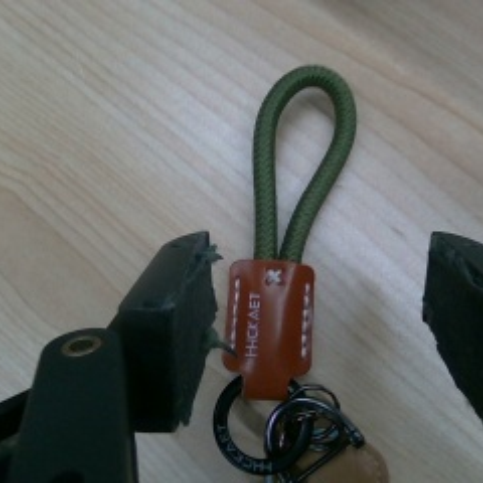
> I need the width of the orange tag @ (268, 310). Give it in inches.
Around 1.0in, I'd say.
